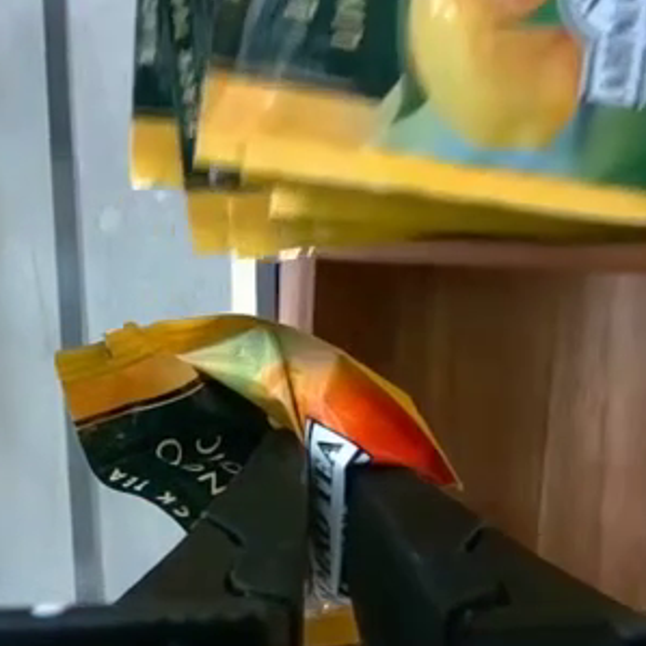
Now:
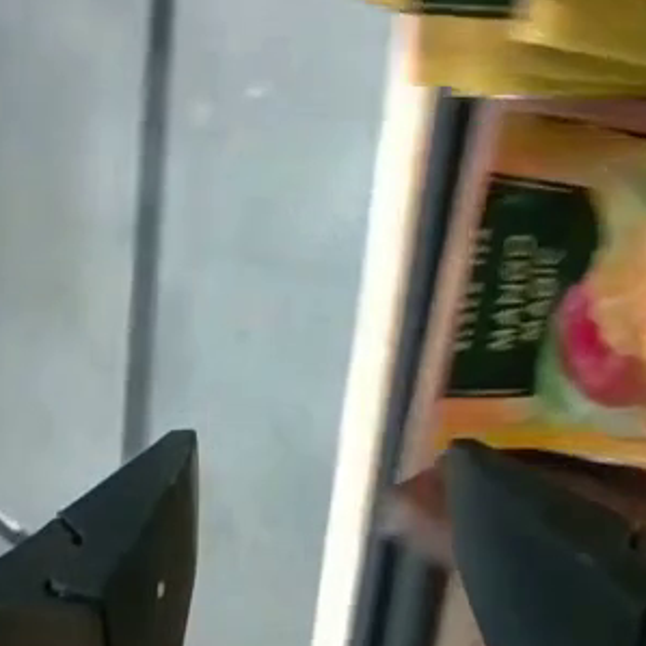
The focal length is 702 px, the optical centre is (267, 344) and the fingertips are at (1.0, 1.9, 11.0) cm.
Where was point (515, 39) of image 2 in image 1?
[271, 213]
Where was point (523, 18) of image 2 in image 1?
[270, 200]
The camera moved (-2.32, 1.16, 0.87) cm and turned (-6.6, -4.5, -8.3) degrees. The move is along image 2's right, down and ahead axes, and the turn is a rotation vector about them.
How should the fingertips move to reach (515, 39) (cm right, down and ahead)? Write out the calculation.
Match in image 1: (271, 213)
Lens distortion: small
Without the rotation = (271, 213) rotated by (6.6, 4.5, 8.3) degrees = (353, 133)
Parallax in x = 353 − 515 = -162 px
Pixels from centre = 353 − 267 = 86 px
Depth = (focal length × move right − pixels from centre × move ahead) / parallax = (702 × (-2.32) − 86 × 0.87) / (-162) = (-1628.64 − 74.82) / (-162) = -1703.46 / (-162) = 10.5 cm
Right of the camera = (x − centre x) × depth / focal length = (515 − 267) × 10.5 / 702 = 3.7 cm
Down from the camera = (y − centre y) × depth / focal length = (39 − 344) × 10.5 / 702 = -4.6 cm
From the fingertips = (right, down, depth) − fingertips = (3.7, -4.6, 10.5) − (1.0, 1.9, 11.0) = (2.7, -6.5, -0.5) cm
Between the fingers? no
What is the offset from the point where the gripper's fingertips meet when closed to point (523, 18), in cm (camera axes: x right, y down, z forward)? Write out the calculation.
Match in image 1: (270, 200)
Lens distortion: small
Without the rotation = (270, 200) rotated by (6.6, 4.5, 8.3) degrees = (354, 119)
Parallax in x = 354 − 523 = -169 px
Pixels from centre = 354 − 267 = 87 px
Depth = (focal length × move right − pixels from centre × move ahead) / parallax = (702 × (-2.32) − 87 × 0.87) / (-169) = (-1628.64 − 75.69) / (-169) = -1704.33 / (-169) = 10.1 cm
Right of the camera = (x − centre x) × depth / focal length = (523 − 267) × 10.1 / 702 = 3.7 cm
Down from the camera = (y − centre y) × depth / focal length = (18 − 344) × 10.1 / 702 = -4.7 cm
From the fingertips = (right, down, depth) − fingertips = (3.7, -4.7, 10.1) − (1.0, 1.9, 11.0) = (2.7, -6.6, -0.9) cm
Between the fingers? no
